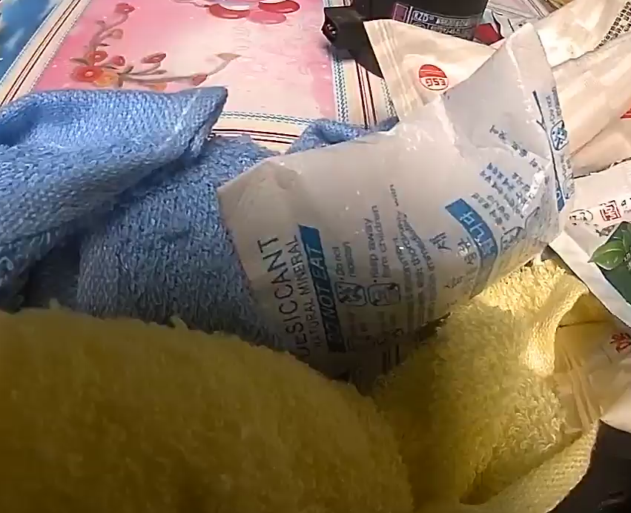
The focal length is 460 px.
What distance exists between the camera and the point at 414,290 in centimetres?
8.7

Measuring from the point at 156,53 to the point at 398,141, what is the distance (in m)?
0.14

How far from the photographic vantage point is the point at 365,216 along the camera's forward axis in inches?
3.17

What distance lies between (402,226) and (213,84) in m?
0.12

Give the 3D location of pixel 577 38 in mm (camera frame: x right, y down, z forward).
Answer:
(90, -67, 120)

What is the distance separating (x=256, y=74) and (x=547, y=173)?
0.13 metres

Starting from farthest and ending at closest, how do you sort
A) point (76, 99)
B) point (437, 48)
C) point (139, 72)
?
point (139, 72) > point (437, 48) > point (76, 99)

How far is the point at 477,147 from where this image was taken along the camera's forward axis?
8.6 cm

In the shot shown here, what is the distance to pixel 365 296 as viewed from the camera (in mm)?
87

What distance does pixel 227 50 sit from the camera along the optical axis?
0.601ft

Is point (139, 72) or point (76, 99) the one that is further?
point (139, 72)

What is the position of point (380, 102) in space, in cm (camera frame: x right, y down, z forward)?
(2.8, -6.1, 17.7)

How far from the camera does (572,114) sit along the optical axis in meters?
0.12

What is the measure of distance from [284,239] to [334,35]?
5.16 inches

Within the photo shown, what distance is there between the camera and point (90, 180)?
6.8 cm

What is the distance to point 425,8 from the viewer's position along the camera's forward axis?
0.15 m

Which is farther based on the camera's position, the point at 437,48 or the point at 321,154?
the point at 437,48

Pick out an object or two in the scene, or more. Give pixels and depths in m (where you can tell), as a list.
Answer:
- patterned tablecloth (162, 32): 0.186 m
- yellow towel (88, 440)
- white desiccant packet (385, 242): 0.082 m
- blue towel (60, 189): 0.065 m
